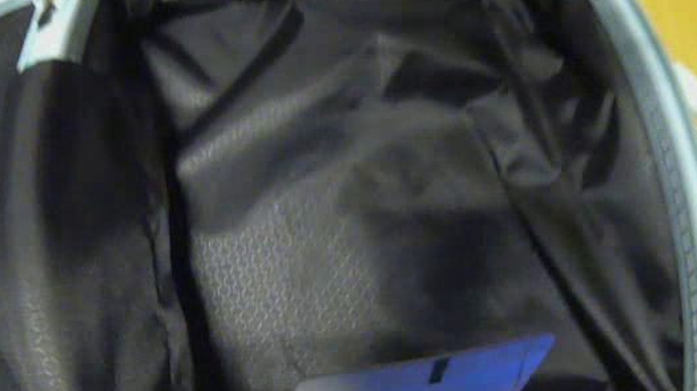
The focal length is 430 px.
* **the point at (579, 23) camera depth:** 161 millimetres
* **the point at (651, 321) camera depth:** 145 millimetres
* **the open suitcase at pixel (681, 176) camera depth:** 127 millimetres
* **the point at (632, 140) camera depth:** 146 millimetres
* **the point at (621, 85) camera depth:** 146 millimetres
